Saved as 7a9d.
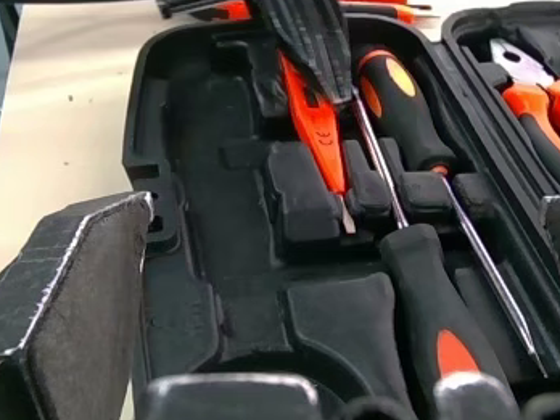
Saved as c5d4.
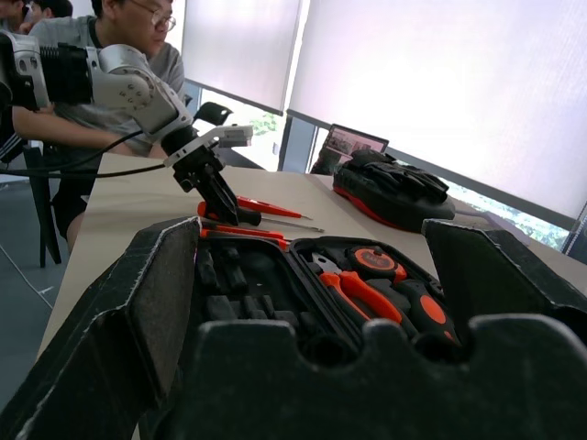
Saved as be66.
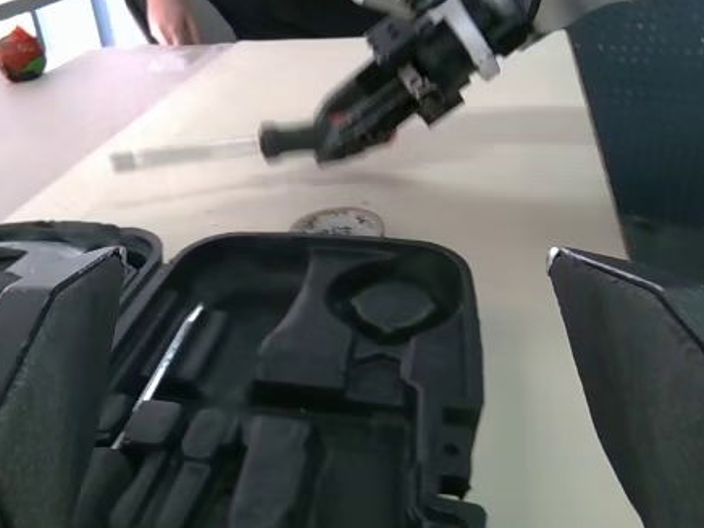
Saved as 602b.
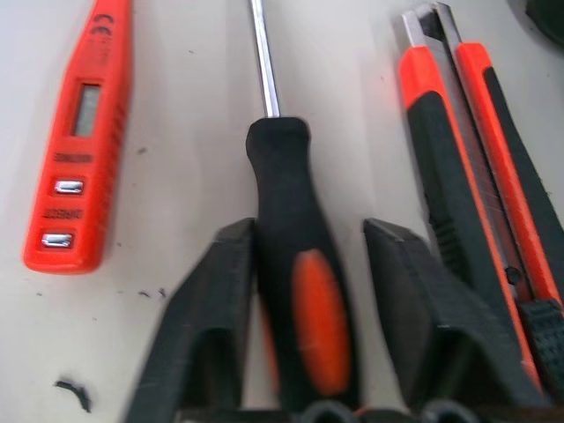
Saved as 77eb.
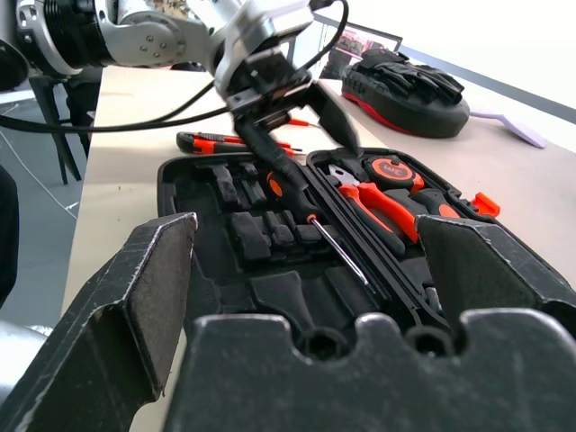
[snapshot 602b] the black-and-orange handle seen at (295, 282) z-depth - 0.083 m
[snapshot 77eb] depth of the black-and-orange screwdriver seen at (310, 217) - 0.289 m
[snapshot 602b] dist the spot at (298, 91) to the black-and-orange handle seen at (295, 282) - 0.071 m
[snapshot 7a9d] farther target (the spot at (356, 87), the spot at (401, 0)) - the spot at (401, 0)
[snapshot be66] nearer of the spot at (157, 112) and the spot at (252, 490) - the spot at (252, 490)
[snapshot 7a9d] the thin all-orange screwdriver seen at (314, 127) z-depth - 0.254 m
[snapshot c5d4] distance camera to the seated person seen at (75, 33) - 0.920 m
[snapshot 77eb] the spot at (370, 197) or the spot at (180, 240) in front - the spot at (180, 240)
